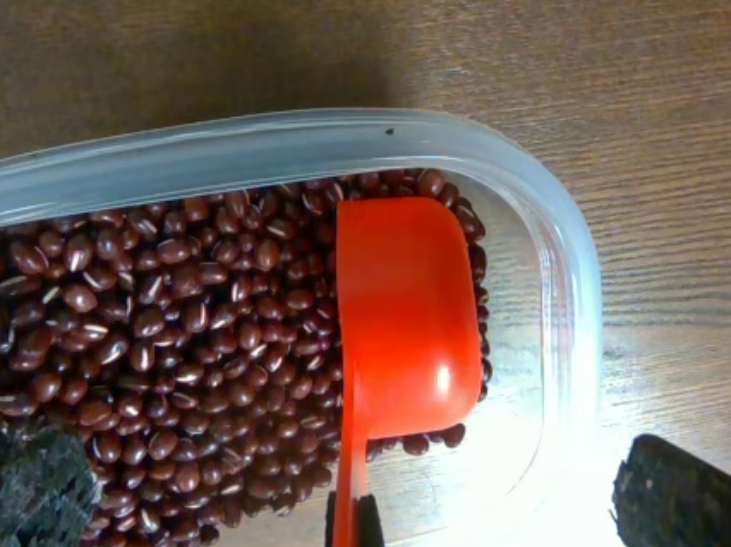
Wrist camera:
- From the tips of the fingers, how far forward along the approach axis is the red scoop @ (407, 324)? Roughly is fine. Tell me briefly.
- Something like 0.03 m.
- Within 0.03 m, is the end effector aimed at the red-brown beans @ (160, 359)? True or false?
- false
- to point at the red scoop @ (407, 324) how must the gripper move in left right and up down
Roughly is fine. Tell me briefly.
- Correction is 0.01 m right and 0.01 m up.
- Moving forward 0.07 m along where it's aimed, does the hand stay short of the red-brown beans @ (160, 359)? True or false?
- false
